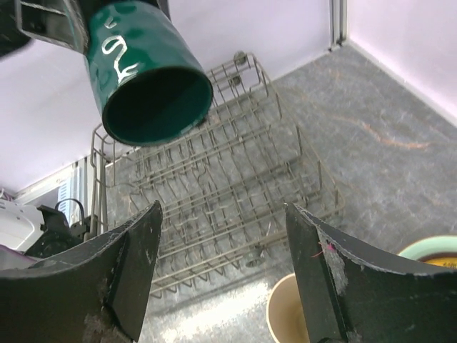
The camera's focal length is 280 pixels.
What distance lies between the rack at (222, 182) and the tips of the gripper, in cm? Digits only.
43.8
